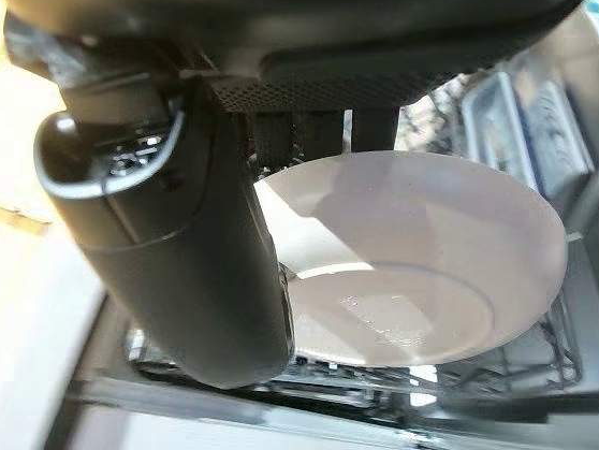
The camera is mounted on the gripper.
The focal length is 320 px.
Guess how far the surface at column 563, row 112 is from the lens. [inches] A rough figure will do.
14
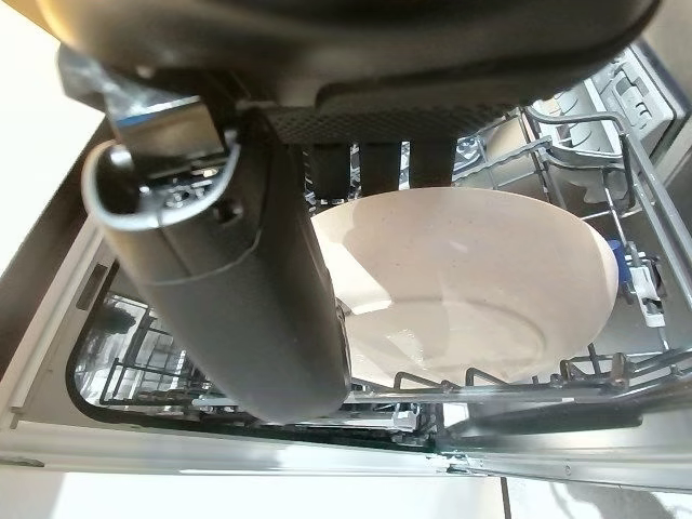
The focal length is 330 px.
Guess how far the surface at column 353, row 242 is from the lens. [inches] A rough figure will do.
5
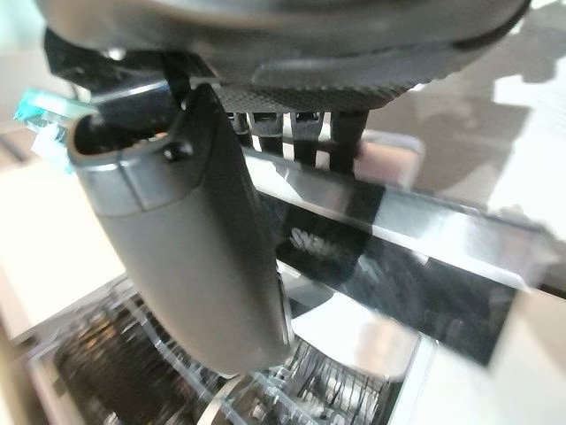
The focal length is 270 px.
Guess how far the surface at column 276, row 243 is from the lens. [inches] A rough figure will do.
5
